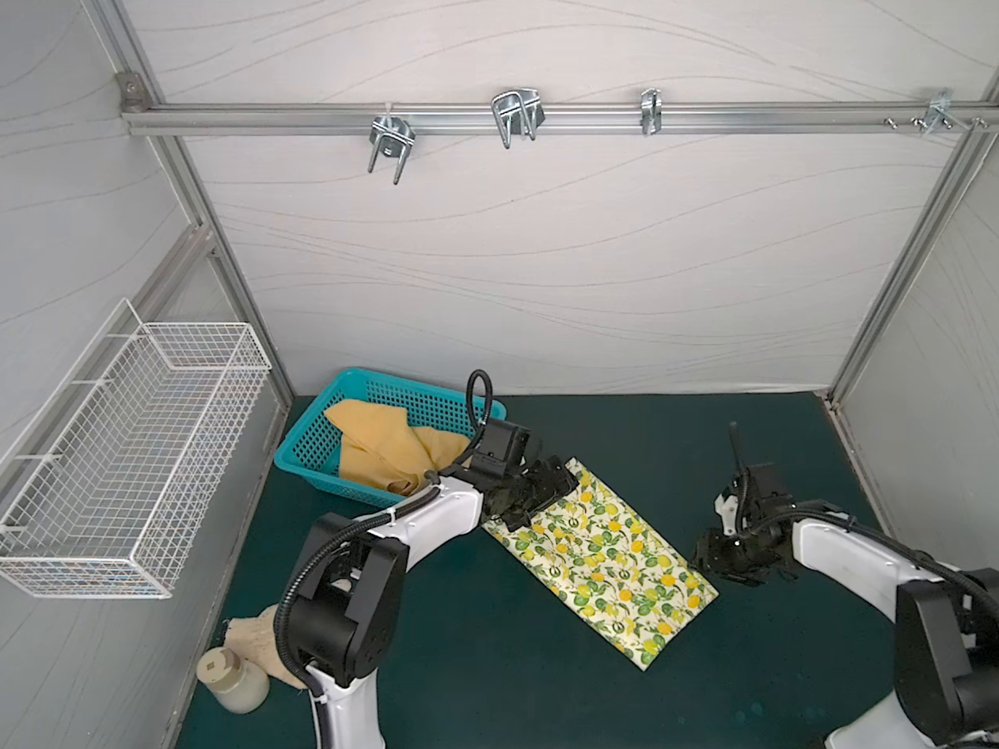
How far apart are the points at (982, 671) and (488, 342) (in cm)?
92.8
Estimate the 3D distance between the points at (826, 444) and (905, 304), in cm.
29.6
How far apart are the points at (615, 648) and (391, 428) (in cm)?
57.4
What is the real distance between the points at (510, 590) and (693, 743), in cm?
37.3
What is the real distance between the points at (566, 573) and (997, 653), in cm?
57.2
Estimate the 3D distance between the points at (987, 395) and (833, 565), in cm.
48.8
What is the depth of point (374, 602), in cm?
50.4
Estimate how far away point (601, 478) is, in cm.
110.4
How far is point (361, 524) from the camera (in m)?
0.549
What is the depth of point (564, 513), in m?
1.035
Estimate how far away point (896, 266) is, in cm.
104.4
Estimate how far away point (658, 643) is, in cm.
87.6
